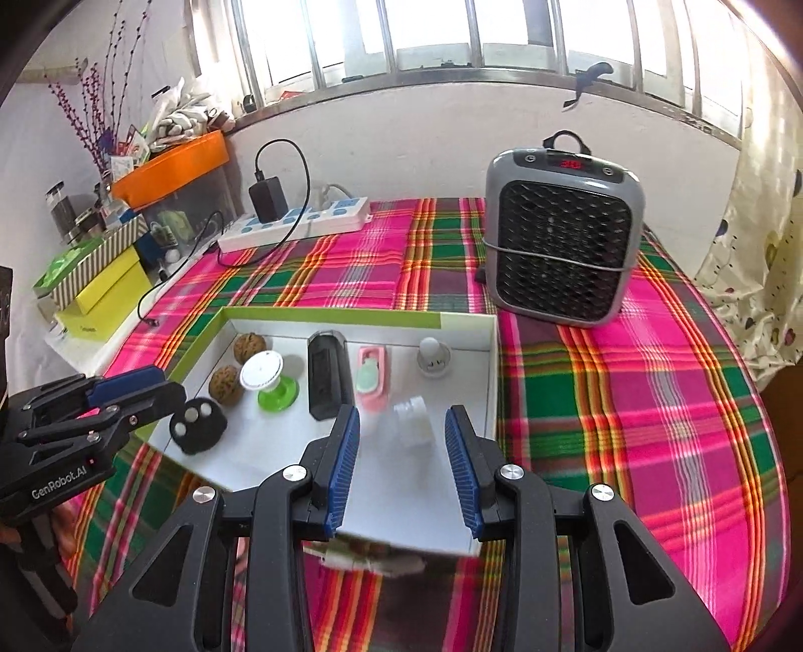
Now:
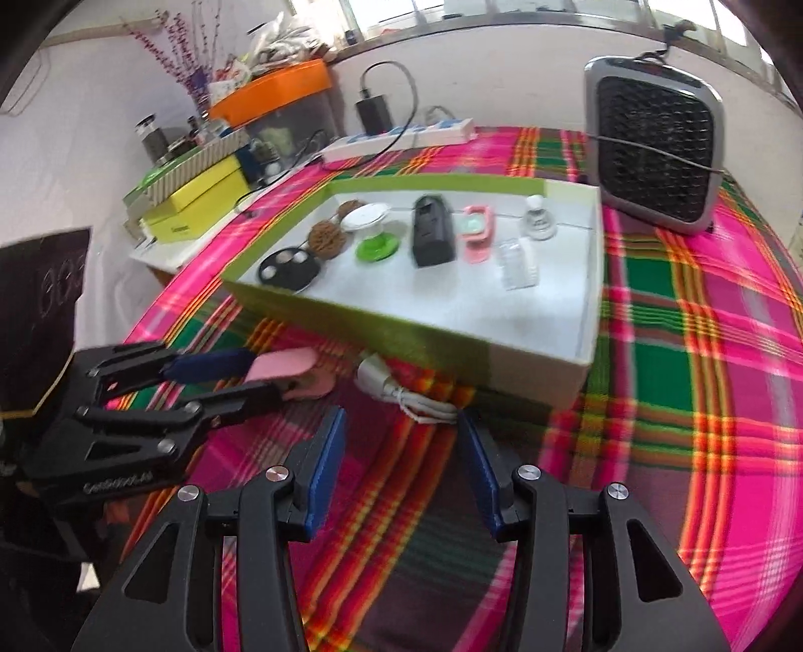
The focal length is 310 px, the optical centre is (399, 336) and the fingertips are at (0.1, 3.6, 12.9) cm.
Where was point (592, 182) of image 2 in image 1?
[490, 292]
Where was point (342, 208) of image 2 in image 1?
[239, 346]
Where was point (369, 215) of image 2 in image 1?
[266, 370]
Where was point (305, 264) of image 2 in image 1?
[212, 417]
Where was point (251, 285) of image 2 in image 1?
[165, 449]
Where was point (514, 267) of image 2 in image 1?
[409, 432]
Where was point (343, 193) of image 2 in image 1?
[239, 320]
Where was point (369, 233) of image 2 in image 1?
[268, 389]
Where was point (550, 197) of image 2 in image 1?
[446, 327]
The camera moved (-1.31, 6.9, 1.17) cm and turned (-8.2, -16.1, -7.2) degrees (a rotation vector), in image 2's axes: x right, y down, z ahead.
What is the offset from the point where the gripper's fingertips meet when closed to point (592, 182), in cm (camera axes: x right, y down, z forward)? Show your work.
Match in image 1: (490, 292)
Lens distortion: too large to triangulate
Estimated depth ≈ 19.1 cm
Right of the camera ≈ 15.6 cm
Down from the camera ≈ -12.4 cm
Offset = (right, down, depth) − fingertips = (15.6, -12.4, 19.1) − (0.1, 3.6, 12.9) = (15.5, -16.0, 6.2) cm
Is that point where the fingertips would close? no
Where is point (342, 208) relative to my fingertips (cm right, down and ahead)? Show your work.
Match in image 1: (239, 346)
Lens distortion: too large to triangulate
Estimated depth ≈ 24.4 cm
Right of the camera ≈ -4.8 cm
Down from the camera ≈ -10.8 cm
Offset = (right, down, depth) − fingertips = (-4.8, -10.8, 24.4) − (0.1, 3.6, 12.9) = (-4.9, -14.4, 11.5) cm
Is that point where the fingertips would close? no
